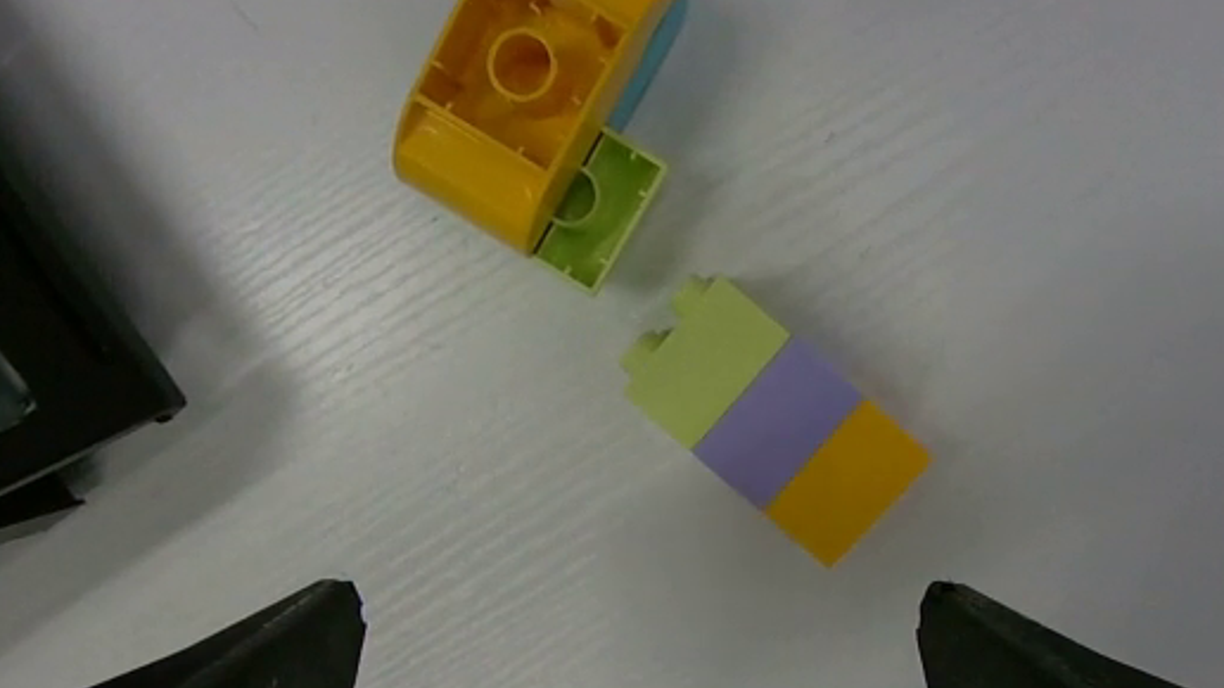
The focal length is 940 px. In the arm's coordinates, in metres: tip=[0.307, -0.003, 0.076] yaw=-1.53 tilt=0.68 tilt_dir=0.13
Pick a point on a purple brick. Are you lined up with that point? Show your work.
Purple brick: at (798, 399)
Going straight down, the gripper lands at: (665, 500)
Offset right in the image ≈ 0.029 m
Offset up in the image ≈ 0.028 m
Image right, in the arm's axes = (cos(yaw), sin(yaw)) = (cos(-1.53), sin(-1.53)) = (0.041, -0.999)
Image up, in the arm's axes = (-sin(yaw), cos(yaw)) = (0.999, 0.041)
Move = offset right × image right + offset up × image up = 0.029 × (0.041, -0.999) + 0.028 × (0.999, 0.041) = (0.029, -0.028) m
Target = tip + move = (0.307, -0.003) + (0.029, -0.028) = (0.336, -0.031) m
Length of the move = √(0.029² + (-0.028)²) = 0.040 m
Lined up (within 0.02 m)? 0.040 ≥ 0.02, so no
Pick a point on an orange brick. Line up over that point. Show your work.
Orange brick: at (867, 463)
Going straight down, the gripper lands at: (665, 500)
Offset right in the image ≈ 0.043 m
Offset up in the image ≈ 0.014 m
Image right, in the arm's axes = (cos(yaw), sin(yaw)) = (cos(-1.53), sin(-1.53)) = (0.041, -0.999)
Image up, in the arm's axes = (-sin(yaw), cos(yaw)) = (0.999, 0.041)
Move = offset right × image right + offset up × image up = 0.043 × (0.041, -0.999) + 0.014 × (0.999, 0.041) = (0.016, -0.042) m
Target = tip + move = (0.307, -0.003) + (0.016, -0.042) = (0.323, -0.045) m
Length of the move = √(0.016² + (-0.042)²) = 0.045 m
Lined up already (within 0.02 m)? 0.045 ≥ 0.02, so no
